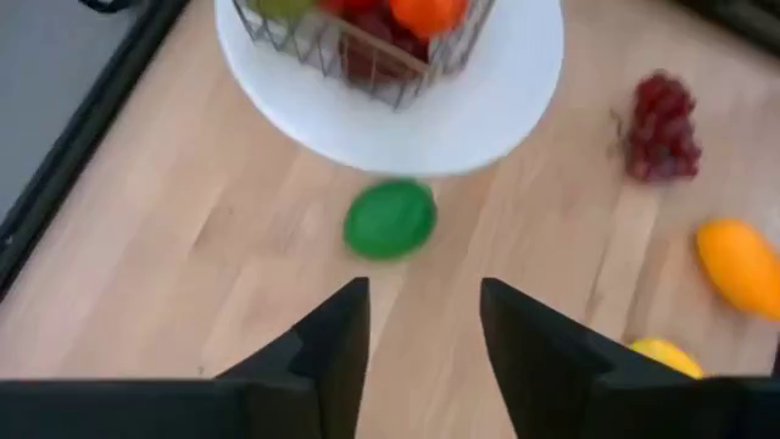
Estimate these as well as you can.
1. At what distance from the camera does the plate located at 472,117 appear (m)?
roughly 0.410 metres
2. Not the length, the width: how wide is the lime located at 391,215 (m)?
roughly 0.077 metres
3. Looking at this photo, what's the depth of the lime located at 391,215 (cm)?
roughly 32.5 centimetres
